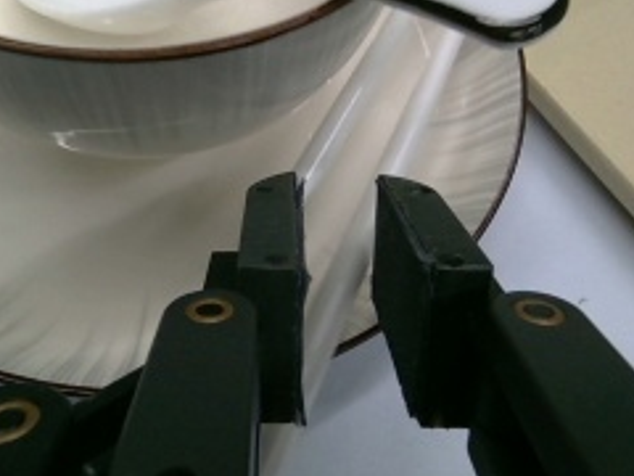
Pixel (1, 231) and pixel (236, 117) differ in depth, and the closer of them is pixel (236, 117).
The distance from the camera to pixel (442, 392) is 3 inches.
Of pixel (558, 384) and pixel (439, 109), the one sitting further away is pixel (439, 109).
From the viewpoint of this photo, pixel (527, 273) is 6 inches away.
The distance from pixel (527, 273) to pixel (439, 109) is 2 inches.
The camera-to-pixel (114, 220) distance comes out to 6 inches.
